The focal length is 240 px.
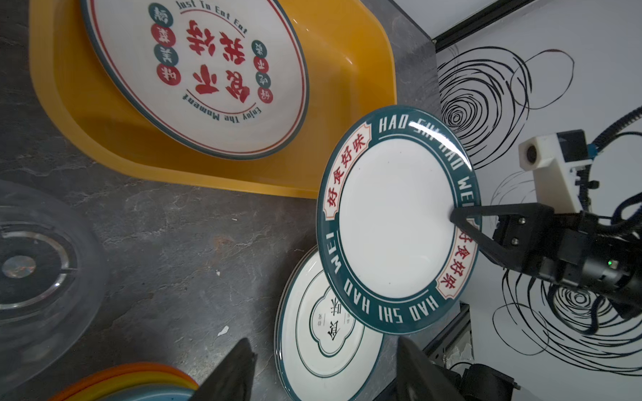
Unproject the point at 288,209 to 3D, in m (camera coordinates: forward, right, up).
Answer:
(0.306, -0.040, -0.011)

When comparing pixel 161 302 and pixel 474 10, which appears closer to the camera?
pixel 161 302

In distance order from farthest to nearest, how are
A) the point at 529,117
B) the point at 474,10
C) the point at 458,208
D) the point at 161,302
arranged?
1. the point at 474,10
2. the point at 529,117
3. the point at 458,208
4. the point at 161,302

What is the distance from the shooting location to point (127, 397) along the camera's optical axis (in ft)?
0.40

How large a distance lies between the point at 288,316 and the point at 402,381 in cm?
20.3

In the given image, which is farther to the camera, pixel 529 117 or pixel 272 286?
pixel 529 117

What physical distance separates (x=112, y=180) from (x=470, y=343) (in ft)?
2.78

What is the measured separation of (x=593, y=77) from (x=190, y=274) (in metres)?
0.82

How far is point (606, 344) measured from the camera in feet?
1.62

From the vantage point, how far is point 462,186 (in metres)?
0.26

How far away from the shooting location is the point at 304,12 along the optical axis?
1.056ft

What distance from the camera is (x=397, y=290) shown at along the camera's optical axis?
0.756 ft

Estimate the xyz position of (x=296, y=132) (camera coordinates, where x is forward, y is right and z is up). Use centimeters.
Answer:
(27.5, -2.8, 7.1)

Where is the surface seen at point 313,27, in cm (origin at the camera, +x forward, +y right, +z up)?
(34.4, -1.0, 22.4)

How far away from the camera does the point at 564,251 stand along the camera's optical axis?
208mm

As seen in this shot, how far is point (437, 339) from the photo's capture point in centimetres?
54.3

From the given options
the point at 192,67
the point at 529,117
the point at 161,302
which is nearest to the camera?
the point at 161,302

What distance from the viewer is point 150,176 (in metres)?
0.15

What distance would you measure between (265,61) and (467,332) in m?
0.78

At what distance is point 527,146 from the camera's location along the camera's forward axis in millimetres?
262

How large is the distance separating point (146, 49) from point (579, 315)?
34.43 inches

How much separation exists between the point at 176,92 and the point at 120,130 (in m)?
0.05

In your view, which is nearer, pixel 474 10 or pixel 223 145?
pixel 223 145
